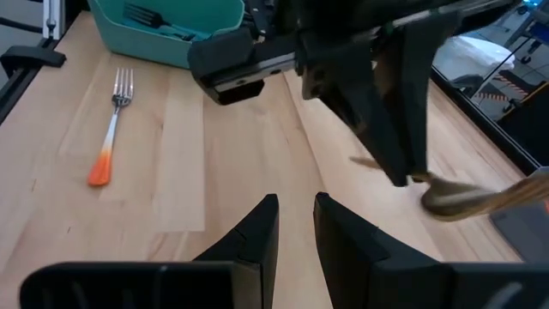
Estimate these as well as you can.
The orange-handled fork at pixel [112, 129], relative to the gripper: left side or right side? For the orange-handled fork at pixel [112, 129], it's left.
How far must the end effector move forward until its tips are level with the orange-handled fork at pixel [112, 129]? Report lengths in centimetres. 19.6 centimetres.
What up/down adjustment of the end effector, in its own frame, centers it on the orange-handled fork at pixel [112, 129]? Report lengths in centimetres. Move the gripper 2.3 centimetres down.
